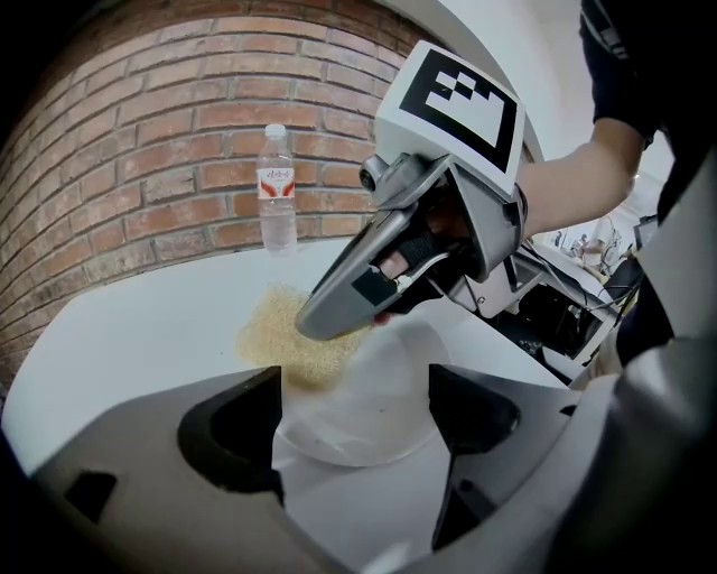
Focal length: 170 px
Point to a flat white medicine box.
Not in view.
How much distance separates the camera from the white plate?
11.3 cm.
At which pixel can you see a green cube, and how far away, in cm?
Green cube not visible.
